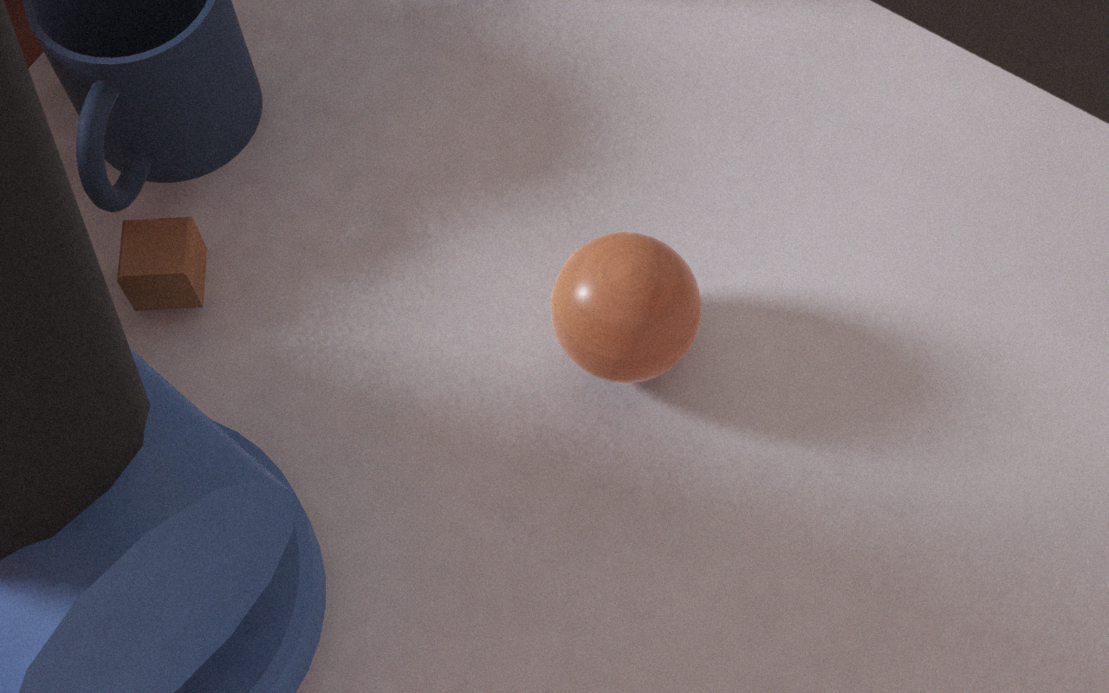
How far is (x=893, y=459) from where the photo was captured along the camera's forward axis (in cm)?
53.0

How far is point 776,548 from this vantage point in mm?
515

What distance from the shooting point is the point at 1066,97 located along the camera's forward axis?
134.3 centimetres

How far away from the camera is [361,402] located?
543 mm

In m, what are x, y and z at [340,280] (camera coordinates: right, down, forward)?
(-0.087, -0.027, 0.568)

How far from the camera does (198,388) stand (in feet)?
1.795

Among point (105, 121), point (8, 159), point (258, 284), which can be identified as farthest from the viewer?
point (258, 284)

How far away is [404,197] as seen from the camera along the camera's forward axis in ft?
1.918

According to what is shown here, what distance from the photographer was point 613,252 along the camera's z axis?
0.508 metres

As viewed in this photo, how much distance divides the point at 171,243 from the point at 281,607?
0.517ft

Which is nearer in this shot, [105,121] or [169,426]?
[169,426]

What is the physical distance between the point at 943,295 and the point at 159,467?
328 millimetres

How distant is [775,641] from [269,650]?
0.580 feet

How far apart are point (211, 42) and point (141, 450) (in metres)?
0.224

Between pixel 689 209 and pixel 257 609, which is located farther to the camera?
pixel 689 209

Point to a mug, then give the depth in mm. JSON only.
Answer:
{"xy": [152, 93], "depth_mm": 536}

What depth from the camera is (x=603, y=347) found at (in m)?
0.506

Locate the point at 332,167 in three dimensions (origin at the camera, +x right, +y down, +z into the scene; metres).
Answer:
(-0.094, -0.075, 0.592)
